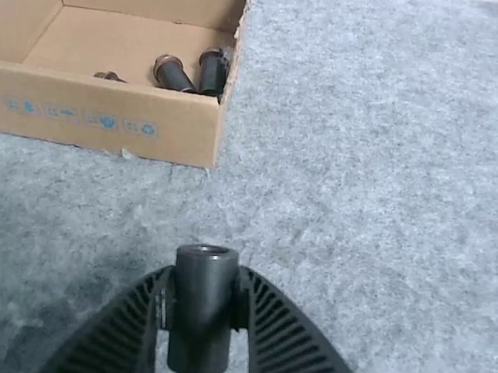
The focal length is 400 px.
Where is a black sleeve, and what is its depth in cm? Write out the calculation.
Pixel: (199, 321)
Endpoints: (165, 306), (232, 315)
Apparent size = √((232 − 165)² + (315 − 306)²) = 68 px
Real size ≈ 2.1 cm
Distance = focal length × real size / apparent size = 400 × 2.1 / 68 = 12.4 cm
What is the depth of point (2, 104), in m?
0.22
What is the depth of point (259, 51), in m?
0.31
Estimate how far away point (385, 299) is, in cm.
19.3
